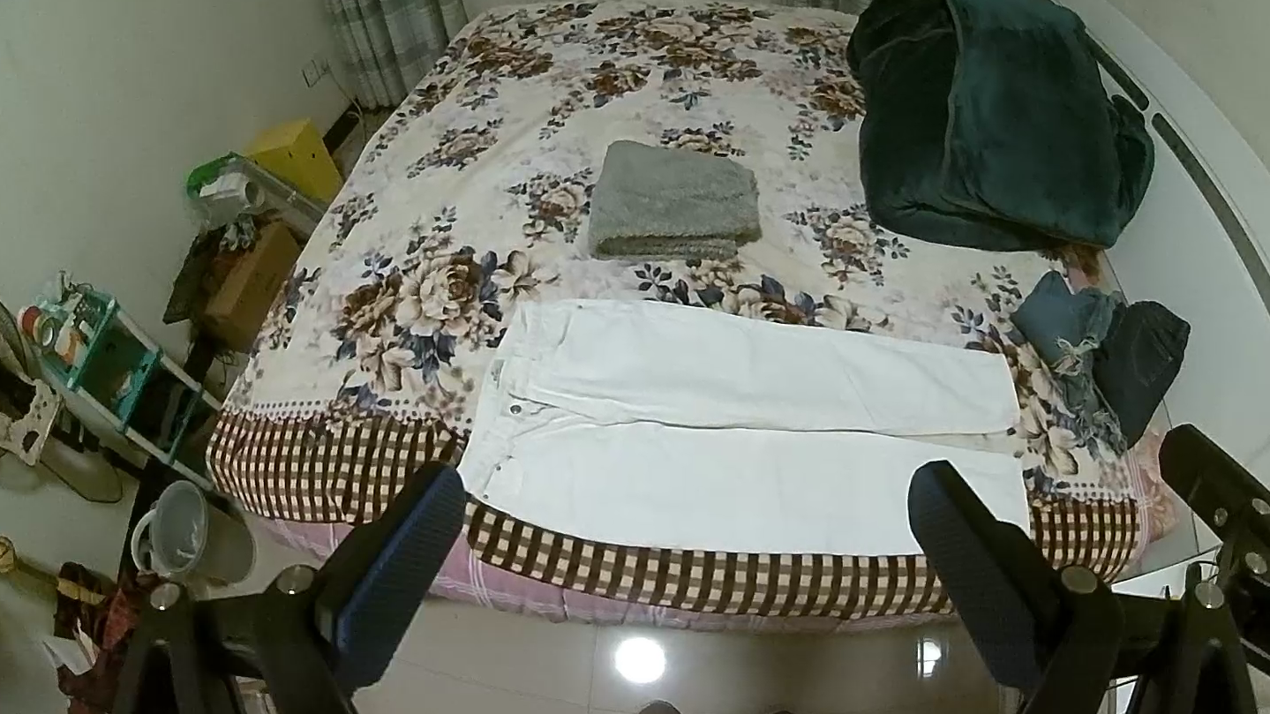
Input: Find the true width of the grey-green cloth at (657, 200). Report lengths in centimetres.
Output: About 30.2 centimetres across.
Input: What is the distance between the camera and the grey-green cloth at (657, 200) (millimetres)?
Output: About 973 millimetres.
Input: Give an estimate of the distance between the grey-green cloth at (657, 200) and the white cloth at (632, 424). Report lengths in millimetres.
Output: About 409 millimetres.
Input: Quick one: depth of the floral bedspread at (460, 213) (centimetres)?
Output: That's 106.1 centimetres.
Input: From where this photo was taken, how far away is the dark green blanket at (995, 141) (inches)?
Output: Estimated at 35.6 inches.
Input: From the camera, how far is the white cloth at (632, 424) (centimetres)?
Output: Its depth is about 79.1 centimetres.
